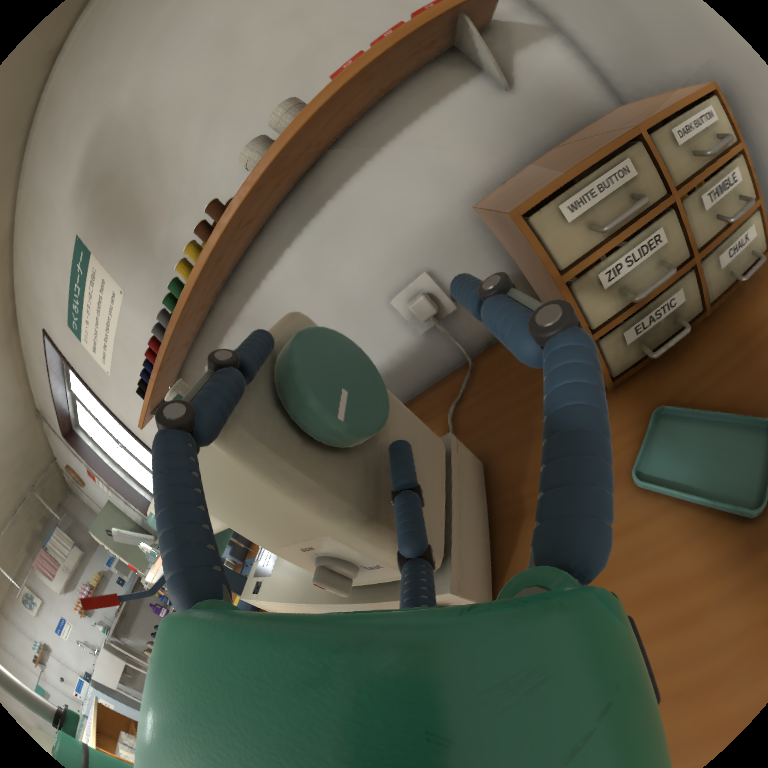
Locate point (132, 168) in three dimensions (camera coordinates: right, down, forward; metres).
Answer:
(-0.559, -0.479, 0.374)

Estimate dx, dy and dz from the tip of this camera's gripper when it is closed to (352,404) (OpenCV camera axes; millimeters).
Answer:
(-14, 21, 13)

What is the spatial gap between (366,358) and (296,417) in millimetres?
78

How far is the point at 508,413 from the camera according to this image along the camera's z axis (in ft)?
1.232

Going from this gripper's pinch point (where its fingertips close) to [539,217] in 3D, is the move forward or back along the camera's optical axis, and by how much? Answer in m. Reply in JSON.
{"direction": "forward", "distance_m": 0.026}

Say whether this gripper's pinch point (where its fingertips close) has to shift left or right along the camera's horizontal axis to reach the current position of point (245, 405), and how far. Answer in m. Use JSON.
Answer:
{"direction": "left", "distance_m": 0.070}

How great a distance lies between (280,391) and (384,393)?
7.7cm

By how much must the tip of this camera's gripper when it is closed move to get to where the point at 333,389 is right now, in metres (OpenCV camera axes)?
(-0.024, 0.012, 0.007)

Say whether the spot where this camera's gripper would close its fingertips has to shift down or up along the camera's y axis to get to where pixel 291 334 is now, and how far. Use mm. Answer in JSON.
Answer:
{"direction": "up", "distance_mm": 28}

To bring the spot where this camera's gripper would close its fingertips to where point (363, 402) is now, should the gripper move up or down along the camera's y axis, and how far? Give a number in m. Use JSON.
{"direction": "down", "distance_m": 0.020}

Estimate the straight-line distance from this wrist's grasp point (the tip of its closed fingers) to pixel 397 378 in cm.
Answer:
43.3

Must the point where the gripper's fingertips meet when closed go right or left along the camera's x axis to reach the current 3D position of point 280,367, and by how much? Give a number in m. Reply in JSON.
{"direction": "left", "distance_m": 0.056}

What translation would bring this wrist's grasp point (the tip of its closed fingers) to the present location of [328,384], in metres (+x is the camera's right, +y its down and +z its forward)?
(-0.027, 0.009, 0.006)

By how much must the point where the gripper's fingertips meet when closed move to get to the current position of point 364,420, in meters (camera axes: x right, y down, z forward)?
(-0.007, 0.030, 0.013)

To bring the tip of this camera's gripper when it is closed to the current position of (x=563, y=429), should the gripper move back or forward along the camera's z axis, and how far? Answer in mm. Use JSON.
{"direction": "back", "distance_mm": 115}

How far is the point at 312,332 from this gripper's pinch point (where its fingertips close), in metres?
0.052

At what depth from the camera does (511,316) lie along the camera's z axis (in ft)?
0.287

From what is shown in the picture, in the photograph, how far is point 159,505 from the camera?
0.058 m

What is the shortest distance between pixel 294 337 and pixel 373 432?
0.248ft

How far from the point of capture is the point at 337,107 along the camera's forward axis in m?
0.263
